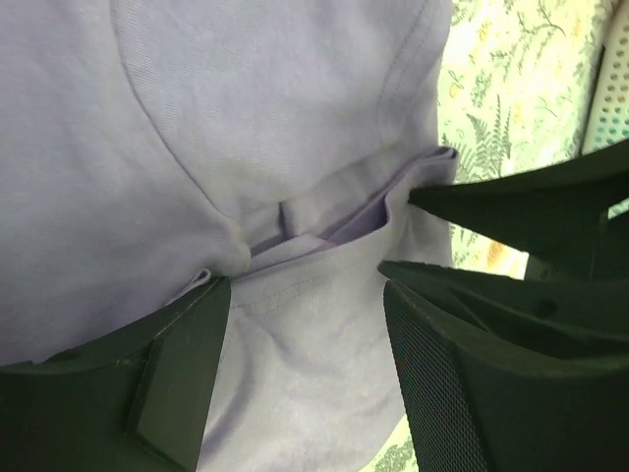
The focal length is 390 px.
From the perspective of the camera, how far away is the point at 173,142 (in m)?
0.12

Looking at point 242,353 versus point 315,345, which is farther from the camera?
point 315,345

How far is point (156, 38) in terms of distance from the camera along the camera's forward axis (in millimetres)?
109

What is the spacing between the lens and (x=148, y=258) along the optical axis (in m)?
0.13

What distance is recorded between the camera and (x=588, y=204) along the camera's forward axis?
0.17 meters

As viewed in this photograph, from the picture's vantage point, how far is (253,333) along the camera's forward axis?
0.17 m

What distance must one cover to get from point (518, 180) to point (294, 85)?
4.71 inches

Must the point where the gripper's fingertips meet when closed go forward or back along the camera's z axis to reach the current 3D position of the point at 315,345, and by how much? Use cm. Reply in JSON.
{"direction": "forward", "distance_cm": 4.4}

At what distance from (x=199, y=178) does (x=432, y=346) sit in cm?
8.6

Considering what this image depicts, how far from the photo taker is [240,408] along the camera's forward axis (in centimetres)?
17.2

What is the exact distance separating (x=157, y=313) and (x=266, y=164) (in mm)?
64

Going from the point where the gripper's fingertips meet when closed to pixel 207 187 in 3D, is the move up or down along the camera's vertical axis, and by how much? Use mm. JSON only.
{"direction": "up", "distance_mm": 35}

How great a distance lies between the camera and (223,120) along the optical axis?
125 millimetres

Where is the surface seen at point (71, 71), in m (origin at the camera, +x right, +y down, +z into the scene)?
(-0.061, -0.043, 0.098)

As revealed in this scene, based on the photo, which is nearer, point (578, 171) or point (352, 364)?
point (578, 171)

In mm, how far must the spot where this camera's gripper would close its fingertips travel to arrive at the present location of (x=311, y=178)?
43

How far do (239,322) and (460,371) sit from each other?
0.341 feet

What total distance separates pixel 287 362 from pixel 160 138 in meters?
0.12

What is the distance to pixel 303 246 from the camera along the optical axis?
0.17 m

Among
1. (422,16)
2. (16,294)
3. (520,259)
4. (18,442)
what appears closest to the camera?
(18,442)

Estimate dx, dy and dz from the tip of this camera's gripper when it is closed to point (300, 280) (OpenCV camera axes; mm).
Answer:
(-2, 0, 21)

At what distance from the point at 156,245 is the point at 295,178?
2.22 inches

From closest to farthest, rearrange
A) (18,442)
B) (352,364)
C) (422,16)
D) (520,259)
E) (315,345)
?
(18,442)
(422,16)
(315,345)
(352,364)
(520,259)

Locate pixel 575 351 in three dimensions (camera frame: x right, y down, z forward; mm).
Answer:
(103, 43, 146)

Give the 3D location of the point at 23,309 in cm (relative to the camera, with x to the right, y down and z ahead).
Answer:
(-8.0, 2.0, 10.8)

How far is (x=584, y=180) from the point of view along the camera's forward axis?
0.16 metres

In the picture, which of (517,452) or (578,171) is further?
(578,171)
